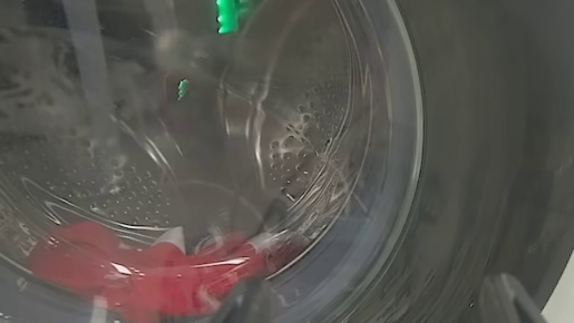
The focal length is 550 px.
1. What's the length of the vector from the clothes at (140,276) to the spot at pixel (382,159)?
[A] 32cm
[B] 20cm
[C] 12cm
B
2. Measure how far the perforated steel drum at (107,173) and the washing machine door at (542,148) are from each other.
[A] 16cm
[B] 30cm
B
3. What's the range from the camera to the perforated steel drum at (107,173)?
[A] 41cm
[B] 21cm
A
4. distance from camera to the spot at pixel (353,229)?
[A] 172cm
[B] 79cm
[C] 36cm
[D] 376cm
C
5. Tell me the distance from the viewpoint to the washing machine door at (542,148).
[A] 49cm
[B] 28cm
B
